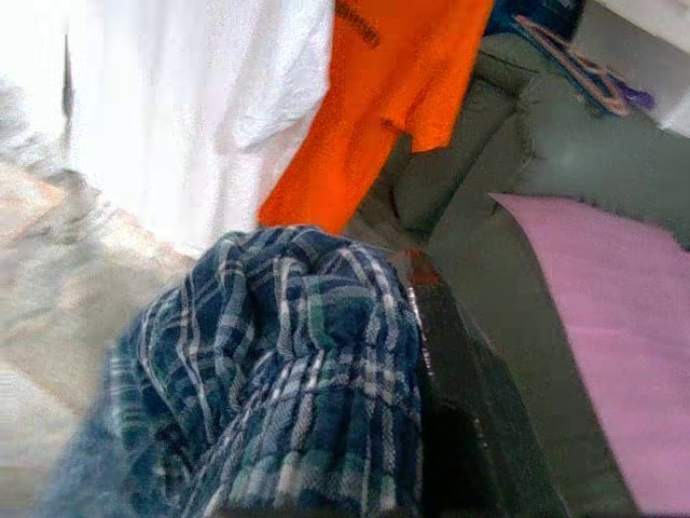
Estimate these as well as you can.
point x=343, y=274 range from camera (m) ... 0.077
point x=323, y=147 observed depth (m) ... 0.714
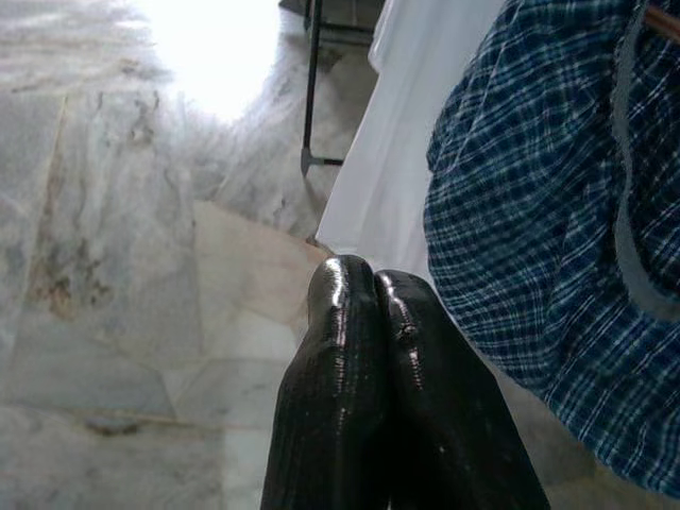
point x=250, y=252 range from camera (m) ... 0.930
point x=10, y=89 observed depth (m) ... 1.123
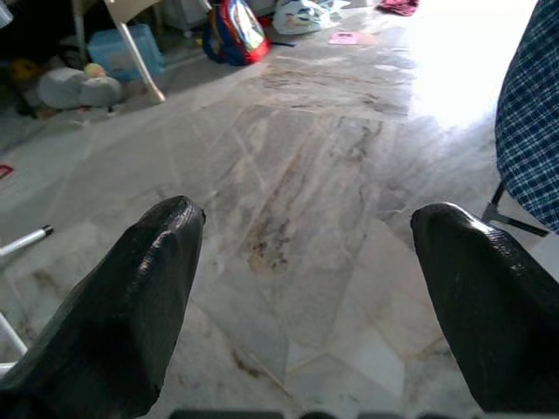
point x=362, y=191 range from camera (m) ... 1.061
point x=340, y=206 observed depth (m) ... 1.031
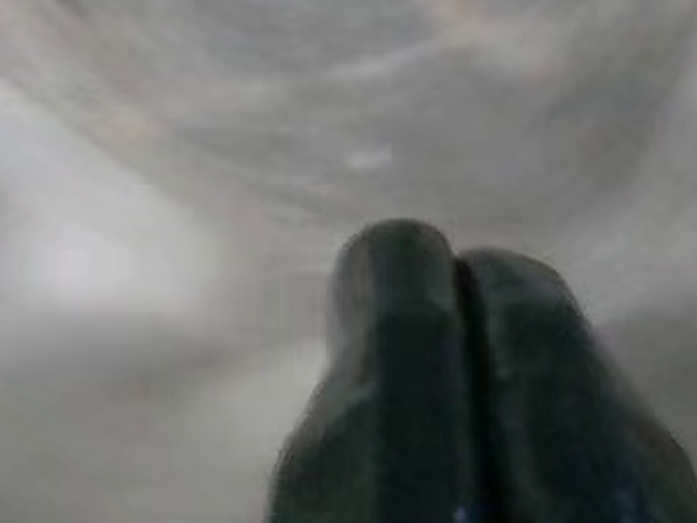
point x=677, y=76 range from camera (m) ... 0.601
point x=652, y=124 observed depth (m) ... 0.604
